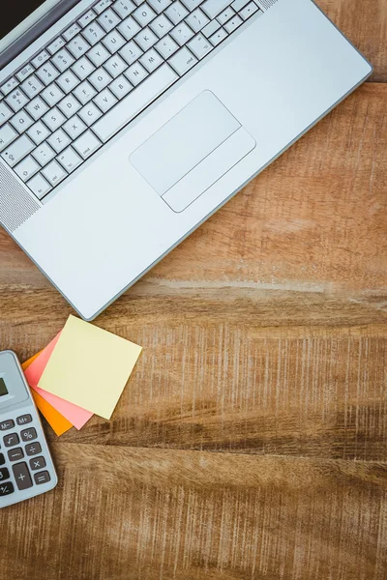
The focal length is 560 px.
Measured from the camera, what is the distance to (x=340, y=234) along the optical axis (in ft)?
2.20

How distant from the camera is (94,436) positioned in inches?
26.8

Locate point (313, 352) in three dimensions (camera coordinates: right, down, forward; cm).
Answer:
(14, 8, 67)

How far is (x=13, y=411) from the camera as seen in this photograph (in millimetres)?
661

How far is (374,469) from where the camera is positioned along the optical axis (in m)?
0.67

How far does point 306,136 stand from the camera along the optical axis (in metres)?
0.67

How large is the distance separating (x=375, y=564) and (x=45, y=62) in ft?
2.26

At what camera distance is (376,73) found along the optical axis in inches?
26.4

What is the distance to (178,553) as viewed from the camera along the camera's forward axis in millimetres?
671

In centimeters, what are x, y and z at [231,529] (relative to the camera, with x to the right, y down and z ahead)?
(5, 29, 67)

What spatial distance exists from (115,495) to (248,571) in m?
0.18

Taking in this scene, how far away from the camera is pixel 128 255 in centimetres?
62

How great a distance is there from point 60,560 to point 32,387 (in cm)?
21

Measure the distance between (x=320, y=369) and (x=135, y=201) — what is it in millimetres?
296

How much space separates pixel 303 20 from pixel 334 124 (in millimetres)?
122

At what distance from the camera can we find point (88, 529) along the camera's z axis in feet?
2.22

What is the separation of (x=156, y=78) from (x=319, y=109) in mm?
186

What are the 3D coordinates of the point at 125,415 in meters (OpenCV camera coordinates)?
(-0.08, 0.15, 0.68)
